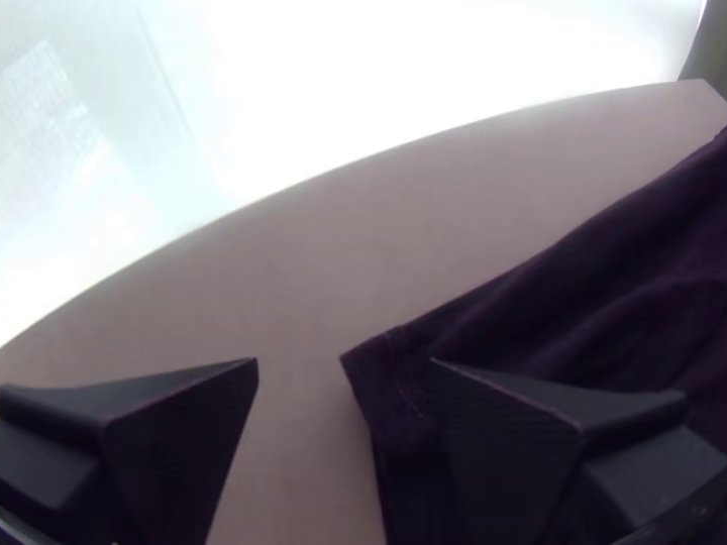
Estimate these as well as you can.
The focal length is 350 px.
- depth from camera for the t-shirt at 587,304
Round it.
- about 6 in
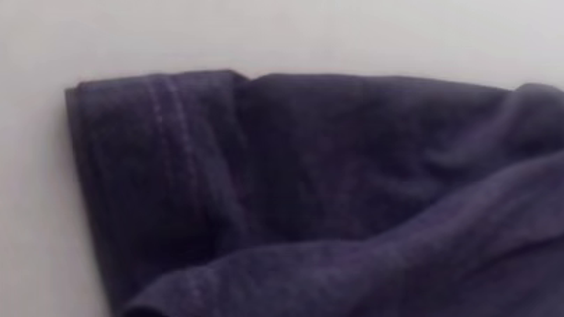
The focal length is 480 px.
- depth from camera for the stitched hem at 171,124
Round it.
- about 6 in
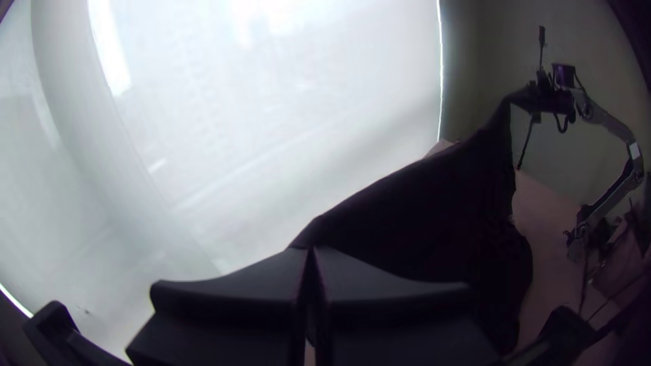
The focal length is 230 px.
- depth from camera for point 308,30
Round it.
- about 17 in
